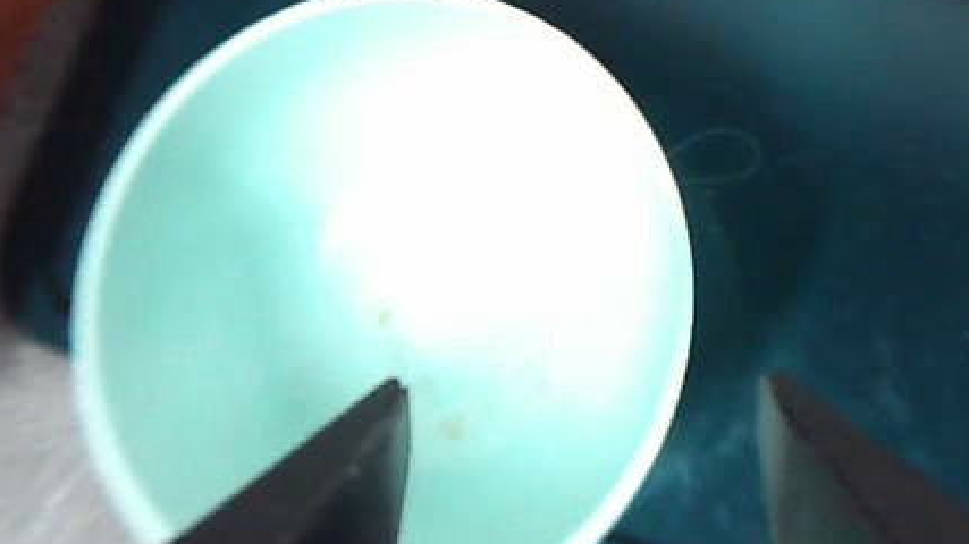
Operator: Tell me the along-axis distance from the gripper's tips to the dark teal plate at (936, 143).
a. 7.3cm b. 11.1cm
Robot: b
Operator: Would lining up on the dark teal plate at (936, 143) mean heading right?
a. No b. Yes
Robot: b
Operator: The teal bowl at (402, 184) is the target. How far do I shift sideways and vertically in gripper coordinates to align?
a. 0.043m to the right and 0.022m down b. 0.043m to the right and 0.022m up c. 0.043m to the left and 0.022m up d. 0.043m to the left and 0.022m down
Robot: d
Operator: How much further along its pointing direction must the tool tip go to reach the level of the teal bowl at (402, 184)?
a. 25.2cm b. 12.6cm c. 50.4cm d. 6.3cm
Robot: b
